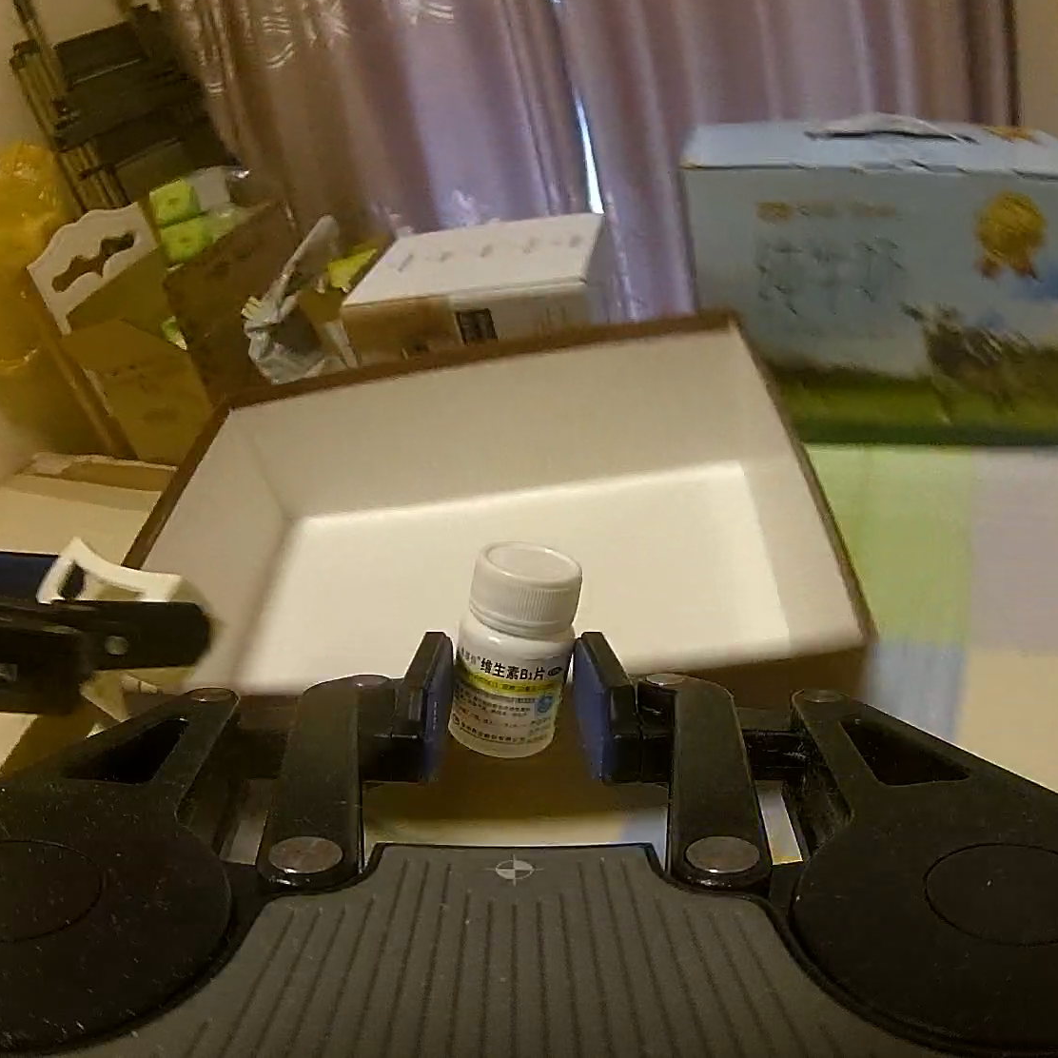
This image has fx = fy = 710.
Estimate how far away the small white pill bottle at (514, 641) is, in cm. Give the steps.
Physical size ≈ 4.3 cm
Endpoints: (492, 756), (534, 545)
Size in pixels = √((534 - 492)² + (756 - 545)²) = 215 px
Depth = focal length · physical size / size in pixels = 710 · 4.3 / 215 = 14.2 cm
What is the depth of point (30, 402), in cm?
134.0
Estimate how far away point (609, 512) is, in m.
0.46
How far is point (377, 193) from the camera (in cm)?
158.1
